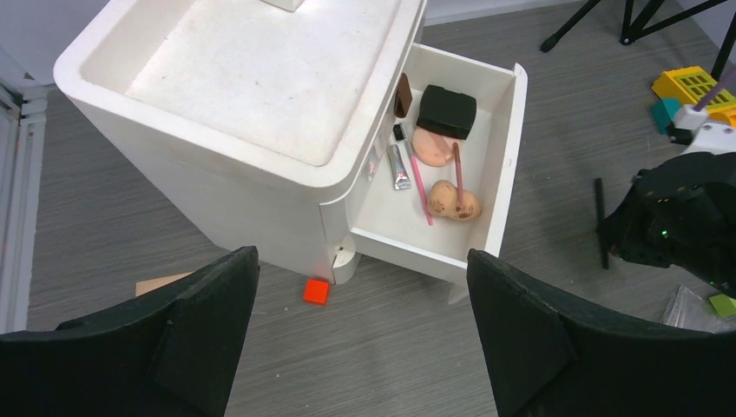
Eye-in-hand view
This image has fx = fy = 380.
Q1. Keeping the gripper fixed, does the small red cube @ (318, 287) need to slide rightward to come in line with it? (yes/no)
A1. Yes

Q2. Does the claw lie to the left of the small tube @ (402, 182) here? (yes/no)
A2. Yes

Q3. To place the small red cube @ (318, 287) at the small tube, would a person move it down or up in the picture?
A3. Up

